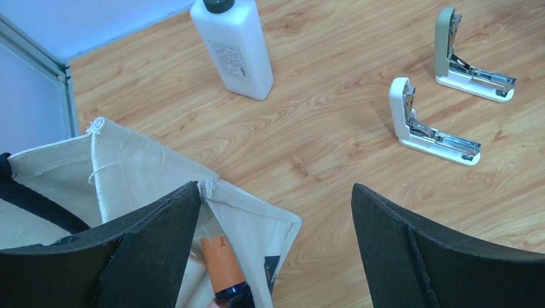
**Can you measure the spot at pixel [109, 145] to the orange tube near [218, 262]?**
20.6 centimetres.

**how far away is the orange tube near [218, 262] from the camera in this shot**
32.6 centimetres.

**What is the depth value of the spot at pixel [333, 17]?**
51.1 centimetres.

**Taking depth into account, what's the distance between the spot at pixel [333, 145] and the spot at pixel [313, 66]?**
15.2 centimetres.

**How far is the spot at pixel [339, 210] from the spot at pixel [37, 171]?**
32.0 centimetres.

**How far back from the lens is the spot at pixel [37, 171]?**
17.8 centimetres.

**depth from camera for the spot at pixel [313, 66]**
47.5 centimetres.

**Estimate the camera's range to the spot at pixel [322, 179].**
39.8 centimetres.

